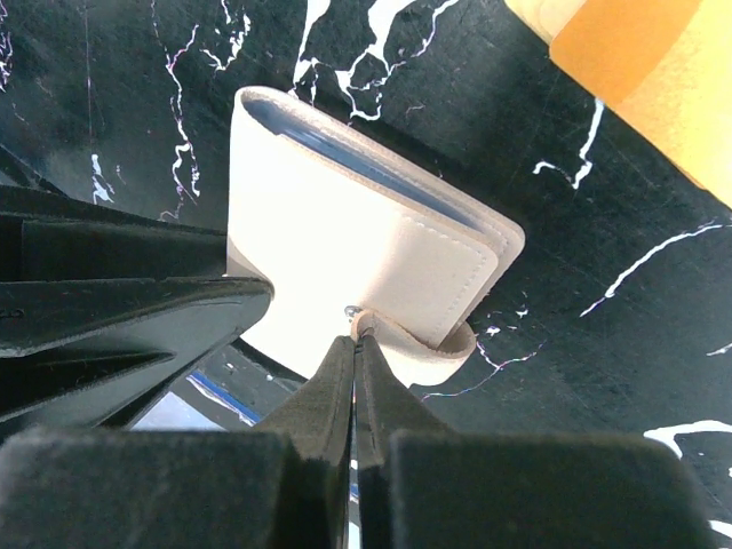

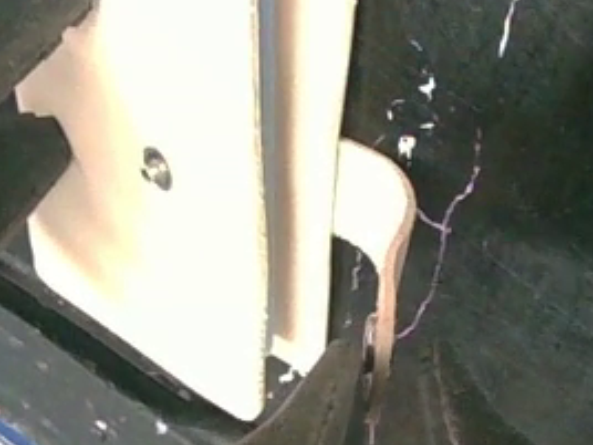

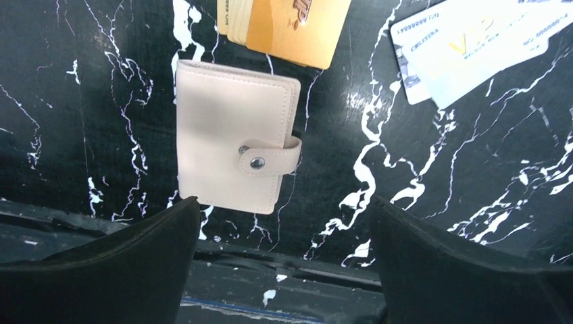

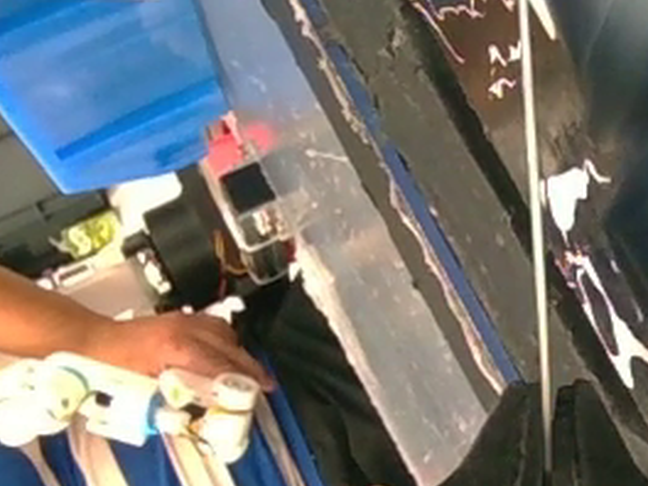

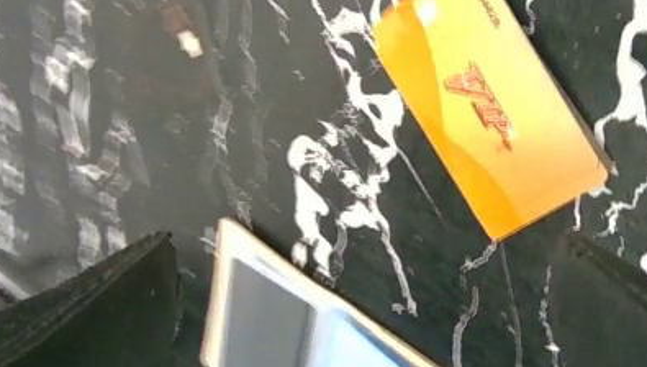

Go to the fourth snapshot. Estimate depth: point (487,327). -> 28.9 cm
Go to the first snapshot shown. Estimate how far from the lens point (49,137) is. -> 19.7 cm
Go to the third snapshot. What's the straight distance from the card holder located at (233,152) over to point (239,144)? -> 0.8 cm
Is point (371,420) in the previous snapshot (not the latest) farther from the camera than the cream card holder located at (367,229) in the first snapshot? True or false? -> true
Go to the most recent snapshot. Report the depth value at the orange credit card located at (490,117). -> 24.4 cm
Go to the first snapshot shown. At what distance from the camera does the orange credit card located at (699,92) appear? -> 7.9 cm
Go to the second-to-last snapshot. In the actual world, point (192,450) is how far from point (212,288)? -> 15.4 cm
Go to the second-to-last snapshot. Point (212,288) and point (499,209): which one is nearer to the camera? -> point (499,209)
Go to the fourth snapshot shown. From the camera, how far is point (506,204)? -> 22.9 cm
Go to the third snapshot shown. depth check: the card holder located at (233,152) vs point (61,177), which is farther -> point (61,177)
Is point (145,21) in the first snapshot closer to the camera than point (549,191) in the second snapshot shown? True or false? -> true
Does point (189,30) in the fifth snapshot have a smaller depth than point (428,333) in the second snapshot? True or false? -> false
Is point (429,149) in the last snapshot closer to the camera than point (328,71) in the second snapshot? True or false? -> false
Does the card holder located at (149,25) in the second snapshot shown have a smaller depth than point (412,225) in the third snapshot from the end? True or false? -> false
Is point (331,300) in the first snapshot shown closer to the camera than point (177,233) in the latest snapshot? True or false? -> true
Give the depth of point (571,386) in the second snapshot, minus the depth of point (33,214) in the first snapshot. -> 3.8 cm
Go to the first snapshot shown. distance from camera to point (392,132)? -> 11.9 cm
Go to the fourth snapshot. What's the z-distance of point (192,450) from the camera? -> 104.6 cm
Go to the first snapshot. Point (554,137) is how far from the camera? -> 10.2 cm
